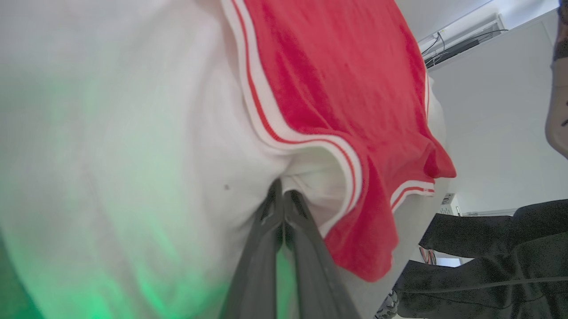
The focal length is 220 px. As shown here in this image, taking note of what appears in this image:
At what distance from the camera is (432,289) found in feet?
1.906

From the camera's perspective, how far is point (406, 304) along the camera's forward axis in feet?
2.037

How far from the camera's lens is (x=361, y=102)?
6.64 inches

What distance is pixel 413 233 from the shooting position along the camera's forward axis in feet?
0.721

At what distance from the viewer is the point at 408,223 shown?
214mm

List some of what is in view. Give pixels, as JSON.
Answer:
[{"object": "sleeve cloth", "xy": [133, 133]}]
